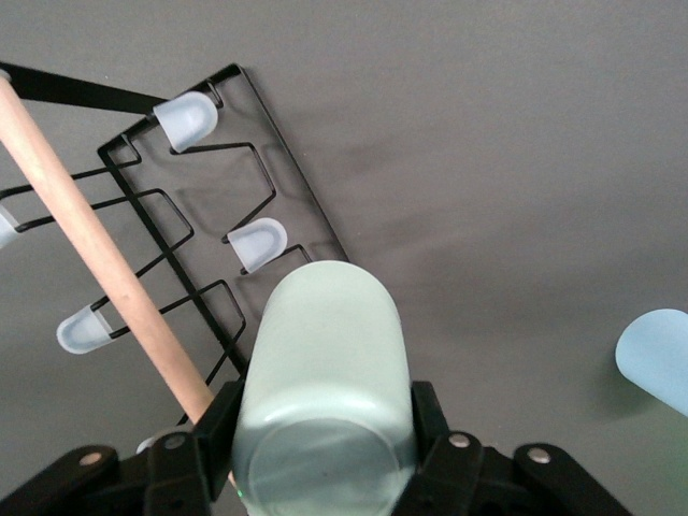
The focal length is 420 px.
> depth of the cup located at (x=324, y=356)
Give it in cm.
14
> Please report the distance between the lens and the rack located at (x=285, y=188). Give it in cm.
34
> which one closer to camera, the spot at pixel (x=219, y=227) or the spot at pixel (x=100, y=454)?
spot at pixel (x=100, y=454)
> Tell me how far into the scene the spot at pixel (x=659, y=168) sits, measured from the camera. Give it in cm.
33
> What is the distance between the camera and the spot at pixel (x=33, y=154) in cm?
16
> Along the viewing direction, how far away is the spot at pixel (x=360, y=426) in cm?
12
> Is the spot at pixel (x=433, y=326) or the spot at pixel (x=227, y=444) the nearer one?
spot at pixel (x=227, y=444)
> What distance separates the cup located at (x=324, y=356) from the rack located at (x=285, y=188) in cm?
22
